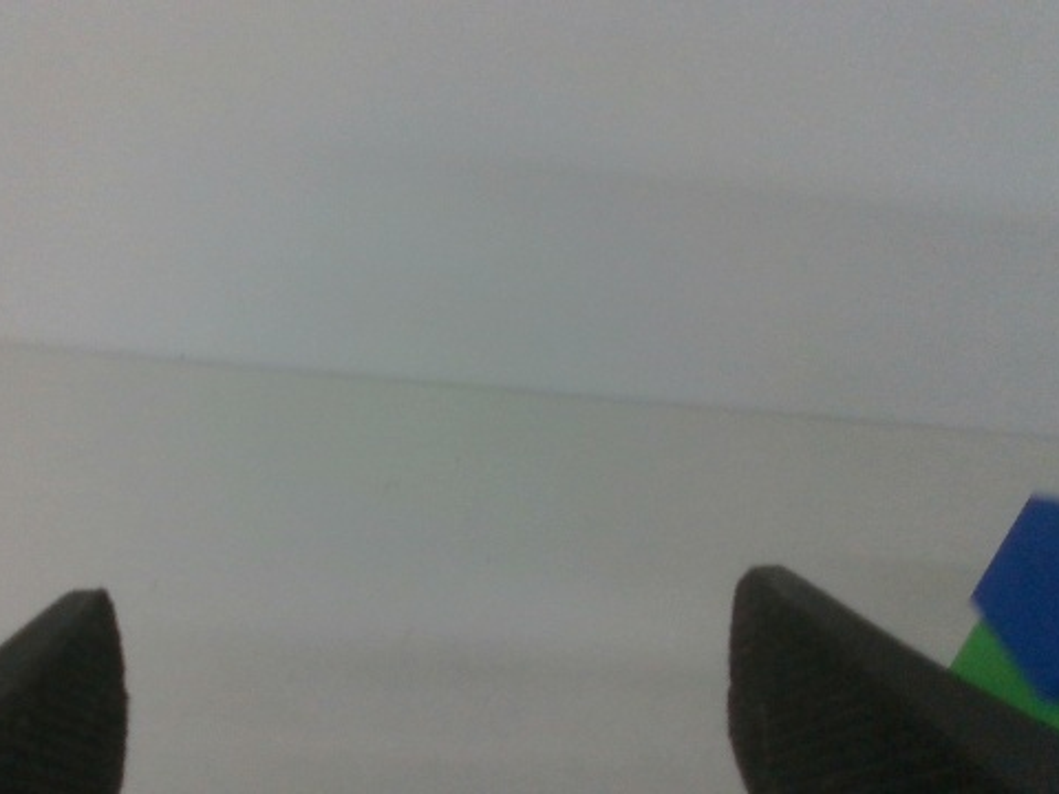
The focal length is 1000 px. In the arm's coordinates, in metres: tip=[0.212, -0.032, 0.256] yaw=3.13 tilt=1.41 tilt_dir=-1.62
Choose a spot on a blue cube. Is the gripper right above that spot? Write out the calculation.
Blue cube: pixel (1044, 594)
Spot straight below the gripper: below the picture
Offset right in the picture ≈ 0.226 m
Offset up in the picture ≈ 0.162 m
Picture right, in the arm's axes = (cos(yaw), sin(yaw)) = (cos(3.13), sin(3.13)) = (-1.000, 0.012)
Picture up, in the arm's axes = (-sin(yaw), cos(yaw)) = (-0.012, -1.000)
Move = offset right × picture right + offset up × picture up = 0.226 × (-1.000, 0.012) + 0.162 × (-0.012, -1.000) = (-0.228, -0.159) m
Goal = tip + move = (0.212, -0.032) + (-0.228, -0.159) = (-0.016, -0.191) m
Distance to move = √((-0.228)² + (-0.159)²) = 0.278 m
Lined up (within 0.02 m)? 0.278 ≥ 0.02, so no
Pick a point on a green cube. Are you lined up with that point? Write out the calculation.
Green cube: pixel (1020, 667)
Spot straight below the gripper: below the picture
Offset right in the picture ≈ 0.218 m
Offset up in the picture ≈ 0.147 m
Picture right, in the arm's axes = (cos(yaw), sin(yaw)) = (cos(3.13), sin(3.13)) = (-1.000, 0.012)
Picture up, in the arm's axes = (-sin(yaw), cos(yaw)) = (-0.012, -1.000)
Move = offset right × picture right + offset up × picture up = 0.218 × (-1.000, 0.012) + 0.147 × (-0.012, -1.000) = (-0.220, -0.144) m
Goal = tip + move = (0.212, -0.032) + (-0.220, -0.144) = (-0.008, -0.176) m
Distance to move = √((-0.220)² + (-0.144)²) = 0.263 m
Lined up (within 0.02 m)? 0.263 ≥ 0.02, so no
